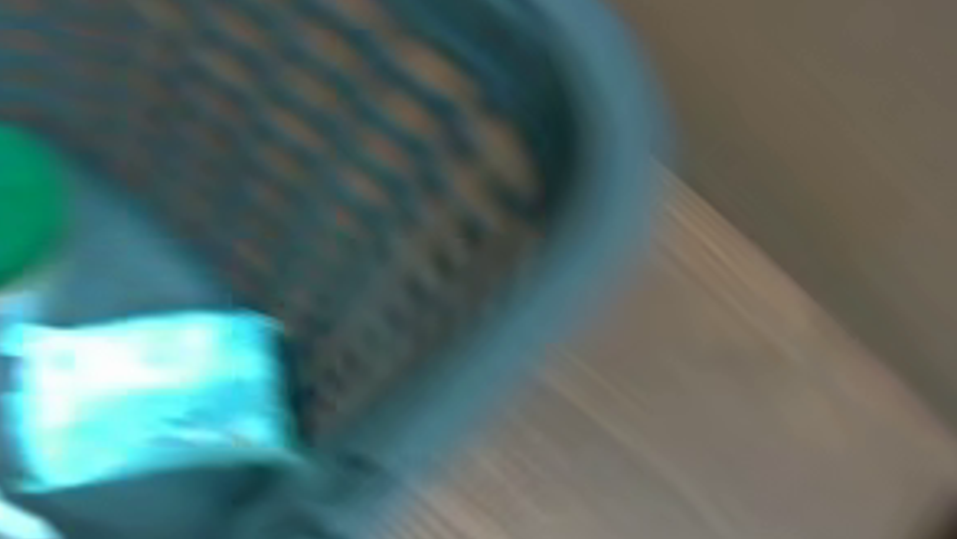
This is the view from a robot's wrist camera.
To put the pale green packet at (145, 393) dead centre, is aiming the camera a bit more to the left the correct fix?
=> Yes
Moving the pale green packet at (145, 393) away from the photo's centre by pushing: which side is the pusher on, left or right?
=> Right
